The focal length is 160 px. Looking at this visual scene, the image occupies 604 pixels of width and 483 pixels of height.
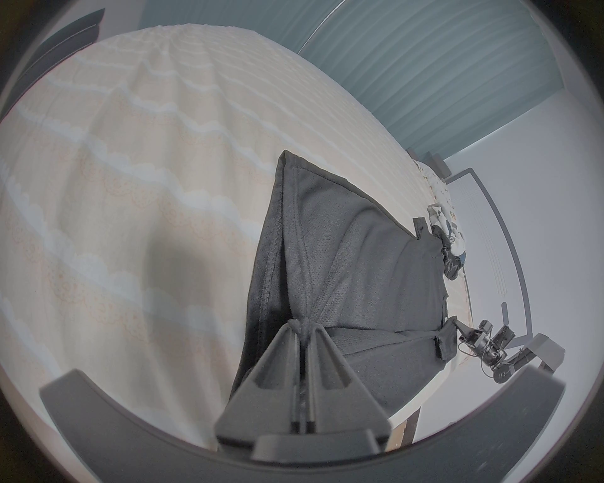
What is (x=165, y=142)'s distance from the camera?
0.337 feet

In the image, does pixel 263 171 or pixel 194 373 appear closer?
pixel 194 373

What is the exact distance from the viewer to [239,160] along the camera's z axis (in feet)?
0.469

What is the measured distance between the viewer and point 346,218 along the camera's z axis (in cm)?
19.4

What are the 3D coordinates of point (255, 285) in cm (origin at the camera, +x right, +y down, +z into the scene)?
(-3.3, 3.1, 11.2)

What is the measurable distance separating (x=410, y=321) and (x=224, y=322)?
271mm

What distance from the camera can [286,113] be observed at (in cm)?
23.2

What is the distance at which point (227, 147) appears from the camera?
137mm

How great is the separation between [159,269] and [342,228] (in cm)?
17.1

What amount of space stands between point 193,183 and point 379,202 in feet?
1.005

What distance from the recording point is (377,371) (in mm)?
143

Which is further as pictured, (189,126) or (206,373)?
(189,126)

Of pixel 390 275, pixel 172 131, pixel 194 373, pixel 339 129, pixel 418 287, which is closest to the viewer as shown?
pixel 194 373

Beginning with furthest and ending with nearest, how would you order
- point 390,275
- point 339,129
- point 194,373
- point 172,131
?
point 339,129
point 390,275
point 172,131
point 194,373

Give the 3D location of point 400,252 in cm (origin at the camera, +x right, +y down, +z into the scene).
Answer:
(17.2, 1.8, 26.0)

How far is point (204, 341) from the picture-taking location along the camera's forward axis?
0.082 meters

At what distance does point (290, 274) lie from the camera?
11.8cm

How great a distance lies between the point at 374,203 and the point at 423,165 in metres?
1.354

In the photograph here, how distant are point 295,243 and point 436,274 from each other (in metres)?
0.470

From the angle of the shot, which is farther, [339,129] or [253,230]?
[339,129]

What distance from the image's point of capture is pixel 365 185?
29.1 cm

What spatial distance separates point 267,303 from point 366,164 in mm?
374

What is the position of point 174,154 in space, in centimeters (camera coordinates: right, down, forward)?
(-10.7, -7.4, 10.6)
